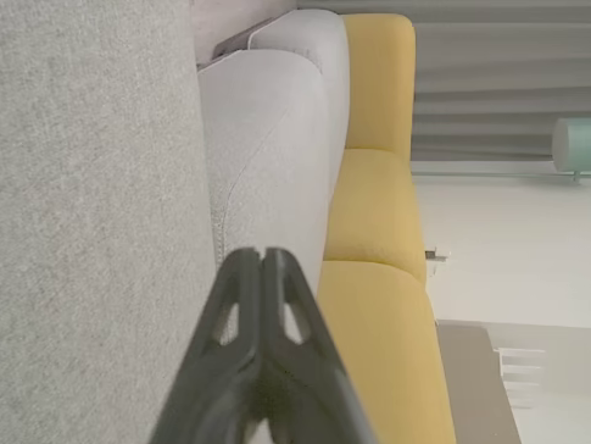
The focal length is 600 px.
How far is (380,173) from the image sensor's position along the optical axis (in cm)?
254.7

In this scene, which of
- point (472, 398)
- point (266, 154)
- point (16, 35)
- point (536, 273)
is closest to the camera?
point (16, 35)

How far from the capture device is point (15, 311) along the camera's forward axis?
0.563 ft

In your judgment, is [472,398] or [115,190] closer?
[115,190]

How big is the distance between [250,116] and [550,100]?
10.460 ft

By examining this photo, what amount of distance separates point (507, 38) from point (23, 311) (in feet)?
12.272

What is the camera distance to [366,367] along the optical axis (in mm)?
1315

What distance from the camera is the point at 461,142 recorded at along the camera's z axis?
3.773m

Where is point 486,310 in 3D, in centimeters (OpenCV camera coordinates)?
(66.6, 31.0, 213.6)

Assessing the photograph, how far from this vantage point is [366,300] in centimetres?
160.1

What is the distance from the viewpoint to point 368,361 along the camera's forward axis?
1.347 metres

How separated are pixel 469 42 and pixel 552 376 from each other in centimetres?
214.9

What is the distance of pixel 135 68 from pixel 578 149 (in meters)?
3.315

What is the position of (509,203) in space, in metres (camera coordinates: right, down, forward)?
(1.090, -0.097, 3.124)

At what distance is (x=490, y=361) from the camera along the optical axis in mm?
1843

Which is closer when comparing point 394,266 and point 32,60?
point 32,60

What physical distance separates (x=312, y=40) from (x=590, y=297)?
1.366m

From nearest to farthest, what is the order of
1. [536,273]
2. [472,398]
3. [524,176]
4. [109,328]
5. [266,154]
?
[109,328]
[266,154]
[472,398]
[536,273]
[524,176]

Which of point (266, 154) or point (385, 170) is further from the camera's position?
point (385, 170)

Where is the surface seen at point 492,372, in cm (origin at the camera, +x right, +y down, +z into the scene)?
(57.8, 44.4, 179.5)

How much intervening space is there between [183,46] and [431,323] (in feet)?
4.480

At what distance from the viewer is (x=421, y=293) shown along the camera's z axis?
1.705 metres

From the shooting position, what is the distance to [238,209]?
2.200 ft
